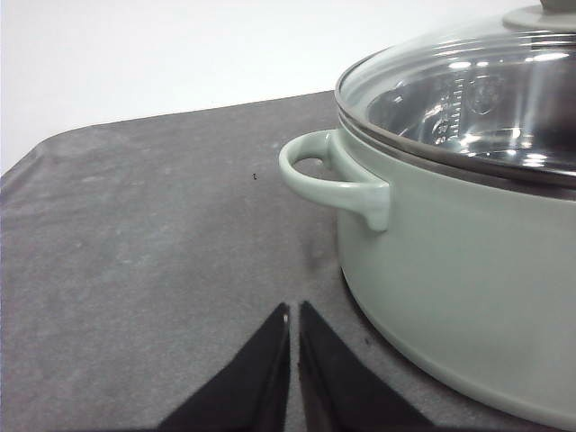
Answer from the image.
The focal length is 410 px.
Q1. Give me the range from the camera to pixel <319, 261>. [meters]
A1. 0.333 m

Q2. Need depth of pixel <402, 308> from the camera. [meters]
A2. 0.205 m

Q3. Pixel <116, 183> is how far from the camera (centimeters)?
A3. 50.5 cm

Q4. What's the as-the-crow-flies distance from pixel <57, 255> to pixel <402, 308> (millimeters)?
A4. 331 mm

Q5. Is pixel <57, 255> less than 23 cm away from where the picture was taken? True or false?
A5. false

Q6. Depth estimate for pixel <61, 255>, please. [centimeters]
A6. 38.3 cm

